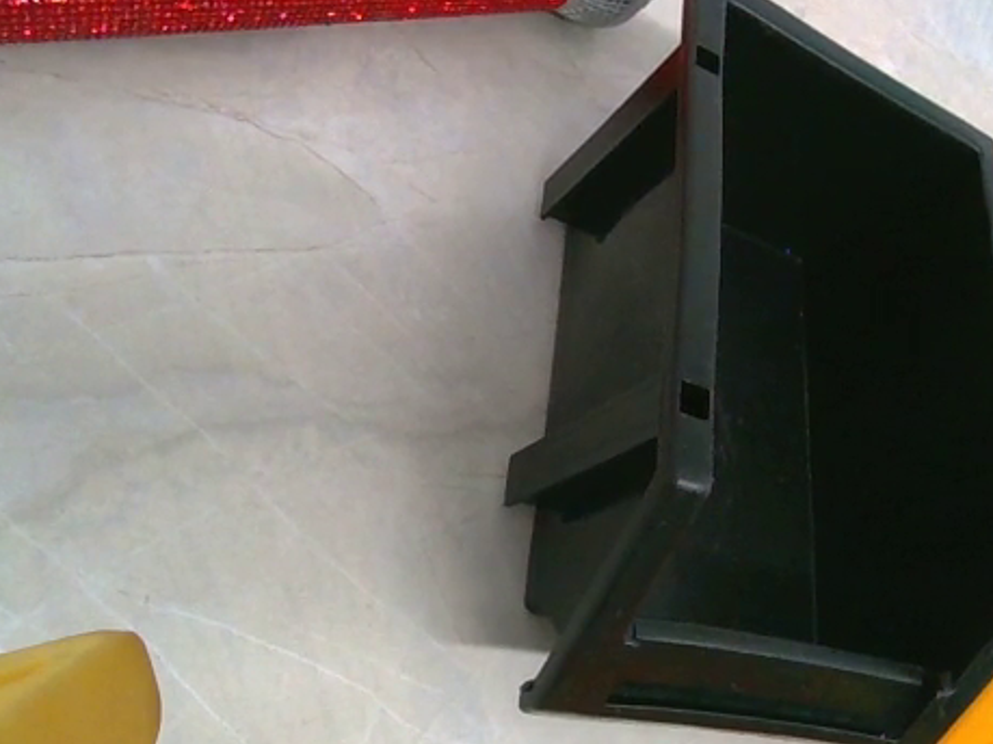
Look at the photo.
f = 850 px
1. Need to move the gripper toward the black bin @ x=788, y=483 — which way sideways should it go? Return JSON.
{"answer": "right"}
2. If the gripper moves 74 mm straight forward, do its fingertips overshoot the position level with the black bin @ x=788, y=483? Return JSON.
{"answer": false}
